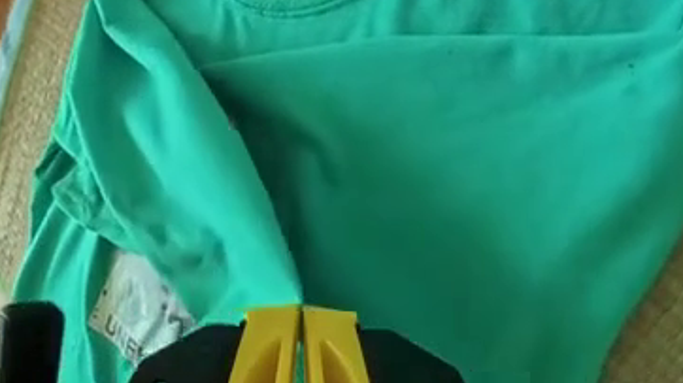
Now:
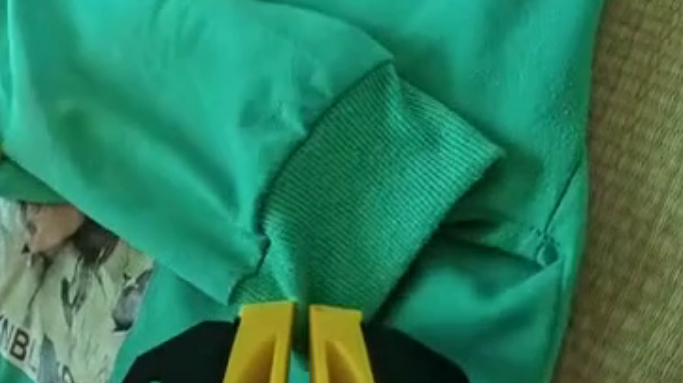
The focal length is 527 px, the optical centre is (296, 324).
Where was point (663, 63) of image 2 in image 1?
[681, 350]
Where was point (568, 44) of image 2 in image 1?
[594, 341]
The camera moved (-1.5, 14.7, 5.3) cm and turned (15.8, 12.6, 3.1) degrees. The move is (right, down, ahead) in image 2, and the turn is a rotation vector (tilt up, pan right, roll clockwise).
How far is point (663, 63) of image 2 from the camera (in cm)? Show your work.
Match in image 1: (681, 350)
Lens distortion: too large to triangulate
Estimated depth ≈ 14.6 cm
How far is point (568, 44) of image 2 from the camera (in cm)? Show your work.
Match in image 1: (594, 341)
Lens distortion: too large to triangulate
Estimated depth ≈ 14.6 cm
